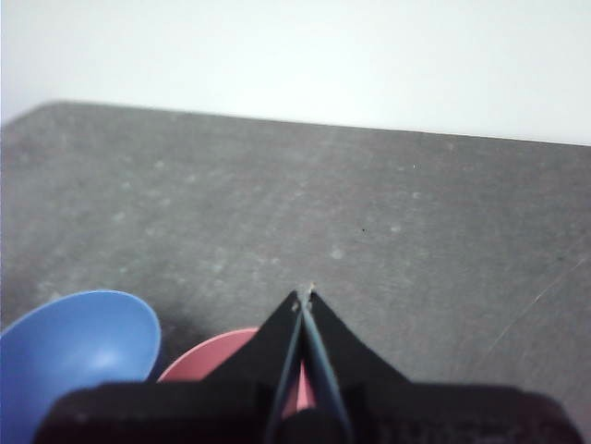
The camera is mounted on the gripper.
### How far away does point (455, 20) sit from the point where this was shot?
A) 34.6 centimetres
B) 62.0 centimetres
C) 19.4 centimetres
B

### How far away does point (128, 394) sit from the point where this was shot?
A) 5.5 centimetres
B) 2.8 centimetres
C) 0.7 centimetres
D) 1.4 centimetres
A

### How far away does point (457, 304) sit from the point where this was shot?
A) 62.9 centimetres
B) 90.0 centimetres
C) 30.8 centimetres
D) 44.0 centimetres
D

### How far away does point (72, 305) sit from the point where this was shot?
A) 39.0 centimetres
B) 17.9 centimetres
A

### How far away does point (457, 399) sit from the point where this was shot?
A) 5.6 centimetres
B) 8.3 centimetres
A

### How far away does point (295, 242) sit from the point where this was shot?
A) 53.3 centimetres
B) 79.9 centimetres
A

